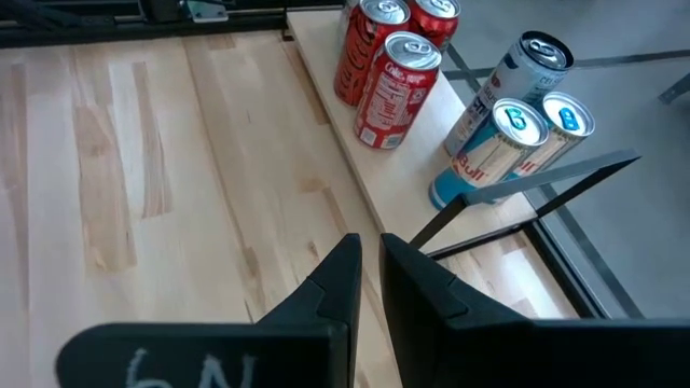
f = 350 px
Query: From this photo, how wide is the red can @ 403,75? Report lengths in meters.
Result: roughly 0.061 meters
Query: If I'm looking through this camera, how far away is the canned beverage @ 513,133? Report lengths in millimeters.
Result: roughly 291 millimeters
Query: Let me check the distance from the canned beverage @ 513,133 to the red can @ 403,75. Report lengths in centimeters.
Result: roughly 10.9 centimeters
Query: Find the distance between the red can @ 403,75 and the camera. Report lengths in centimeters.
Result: roughly 32.5 centimeters
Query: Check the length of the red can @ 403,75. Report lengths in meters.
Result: roughly 0.126 meters
